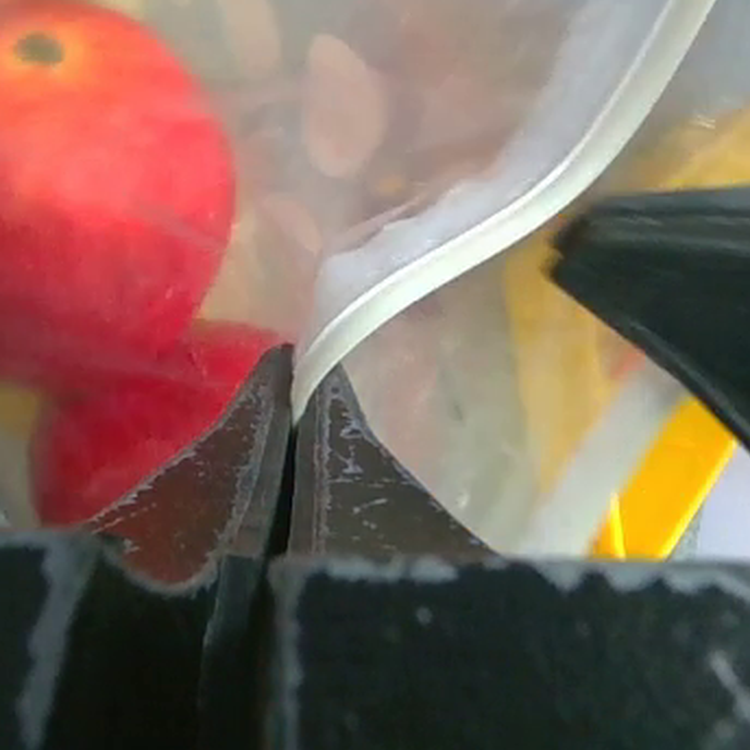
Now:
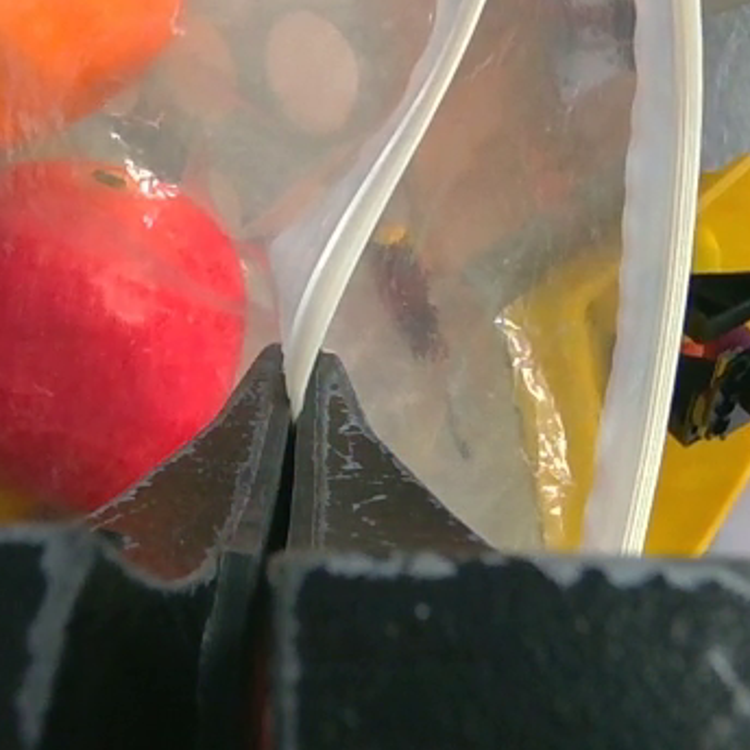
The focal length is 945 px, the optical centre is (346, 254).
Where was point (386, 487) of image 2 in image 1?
on the gripper
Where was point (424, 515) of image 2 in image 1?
on the gripper
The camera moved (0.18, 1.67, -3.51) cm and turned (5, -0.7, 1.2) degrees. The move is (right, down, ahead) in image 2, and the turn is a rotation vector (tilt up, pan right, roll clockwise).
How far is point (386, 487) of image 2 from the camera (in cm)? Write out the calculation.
Same point in image 1: it moves with the camera, so can't triangulate
Depth by eye ≈ 8.9 cm
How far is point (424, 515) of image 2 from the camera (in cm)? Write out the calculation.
Same point in image 1: it moves with the camera, so can't triangulate
Depth by eye ≈ 8.2 cm
